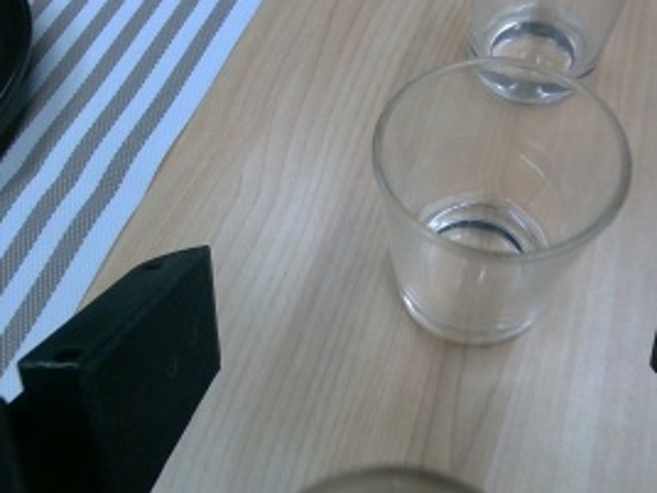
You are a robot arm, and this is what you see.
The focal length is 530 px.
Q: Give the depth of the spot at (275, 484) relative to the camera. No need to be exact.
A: That's 0.19 m.
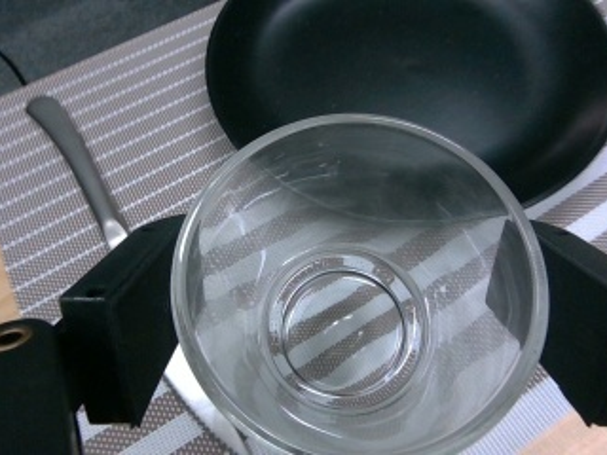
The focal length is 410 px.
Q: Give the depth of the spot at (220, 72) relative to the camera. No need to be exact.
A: That's 0.22 m.
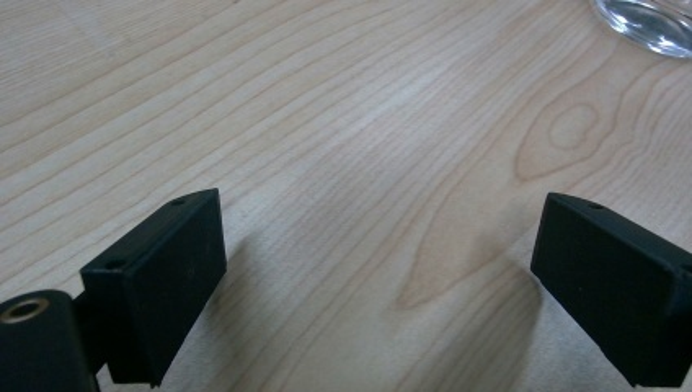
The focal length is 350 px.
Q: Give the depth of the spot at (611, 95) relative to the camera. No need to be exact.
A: That's 0.13 m.
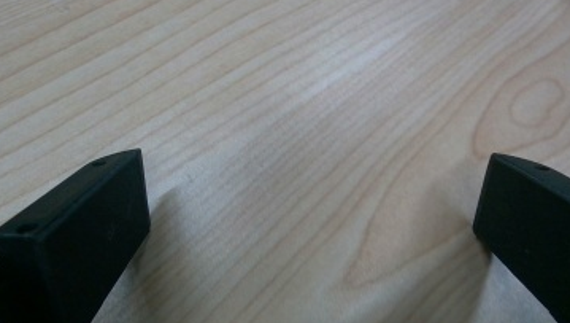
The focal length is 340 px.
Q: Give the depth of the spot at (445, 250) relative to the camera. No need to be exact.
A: That's 0.09 m.
